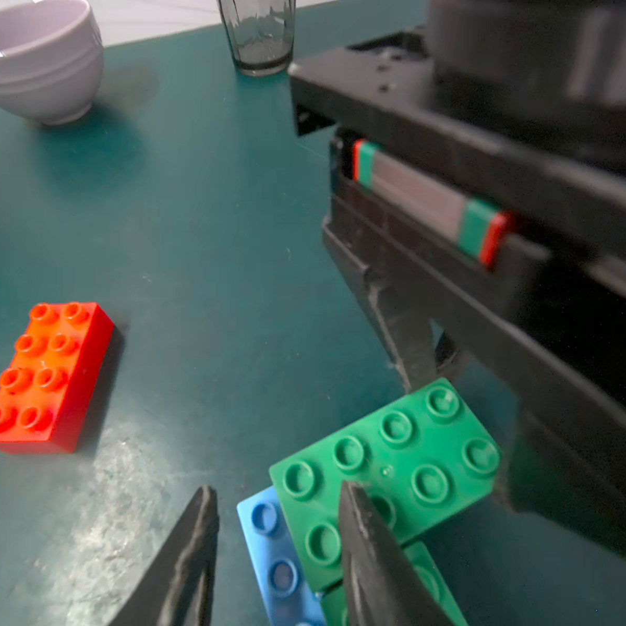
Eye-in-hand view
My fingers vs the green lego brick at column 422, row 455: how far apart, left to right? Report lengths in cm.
Right: 4.9 centimeters
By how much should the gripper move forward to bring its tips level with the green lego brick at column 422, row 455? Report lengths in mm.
17 millimeters
